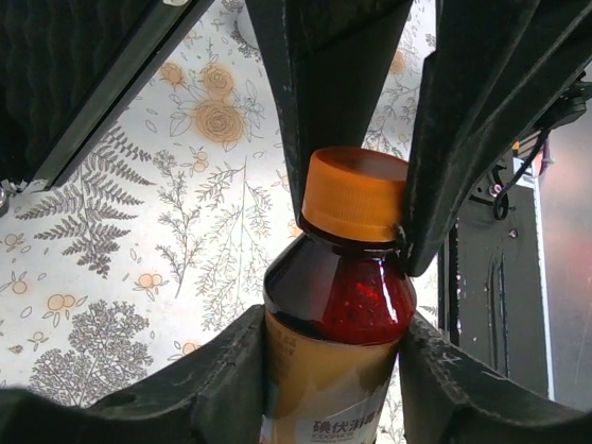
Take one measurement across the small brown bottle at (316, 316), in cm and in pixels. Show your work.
Actual span ≈ 3.8 cm
Opposite edges: (266, 315), (409, 320)
Span in the image = sqrt((409 - 266)^2 + (320 - 315)^2) = 143 px
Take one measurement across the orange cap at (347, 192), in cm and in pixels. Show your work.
Actual span ≈ 2.3 cm
Opposite edges: (306, 184), (401, 203)
Span in the image = sqrt((401 - 306)^2 + (203 - 184)^2) = 97 px
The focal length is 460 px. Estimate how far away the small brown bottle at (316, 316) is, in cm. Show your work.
Depth = focal length * actual span / span in the image = 460 * 3.8 / 143 = 12.2 cm
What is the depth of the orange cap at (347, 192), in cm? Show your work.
Depth = focal length * actual span / span in the image = 460 * 2.3 / 97 = 10.9 cm
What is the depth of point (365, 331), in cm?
11.4
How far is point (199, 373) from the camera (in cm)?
8.9
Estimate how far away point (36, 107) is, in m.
0.276
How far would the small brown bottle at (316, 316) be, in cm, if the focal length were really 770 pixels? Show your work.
Depth = focal length * actual span / span in the image = 770 * 3.8 / 143 = 20.5 cm
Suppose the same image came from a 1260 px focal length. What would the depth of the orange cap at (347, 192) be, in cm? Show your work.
Depth = focal length * actual span / span in the image = 1260 * 2.3 / 97 = 29.9 cm
